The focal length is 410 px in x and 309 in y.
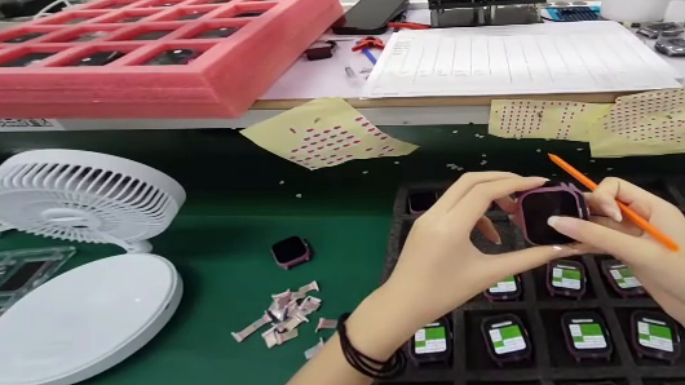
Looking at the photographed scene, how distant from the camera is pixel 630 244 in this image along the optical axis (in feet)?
0.726

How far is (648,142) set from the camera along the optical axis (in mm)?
365

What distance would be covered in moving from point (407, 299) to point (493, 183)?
104mm

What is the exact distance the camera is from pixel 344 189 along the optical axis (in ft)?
2.204

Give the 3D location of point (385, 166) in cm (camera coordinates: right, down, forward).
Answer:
(7.1, -5.5, 69.6)

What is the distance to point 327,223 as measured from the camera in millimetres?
607

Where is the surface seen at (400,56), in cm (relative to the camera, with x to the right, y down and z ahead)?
(6.1, -20.1, 44.2)

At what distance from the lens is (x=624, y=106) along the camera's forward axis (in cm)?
32.7

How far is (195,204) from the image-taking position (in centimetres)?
75.4

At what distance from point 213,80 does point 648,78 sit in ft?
1.260

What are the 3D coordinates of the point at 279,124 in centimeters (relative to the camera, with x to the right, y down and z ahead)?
(-6.6, -9.7, 46.4)

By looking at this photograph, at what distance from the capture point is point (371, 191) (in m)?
0.647

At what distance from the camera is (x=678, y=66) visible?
1.044 ft

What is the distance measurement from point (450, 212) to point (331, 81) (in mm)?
261

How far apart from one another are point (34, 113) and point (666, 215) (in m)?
0.527

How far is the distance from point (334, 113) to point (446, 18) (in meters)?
0.339

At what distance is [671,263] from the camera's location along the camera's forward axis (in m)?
0.214

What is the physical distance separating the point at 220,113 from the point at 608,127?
0.369 m
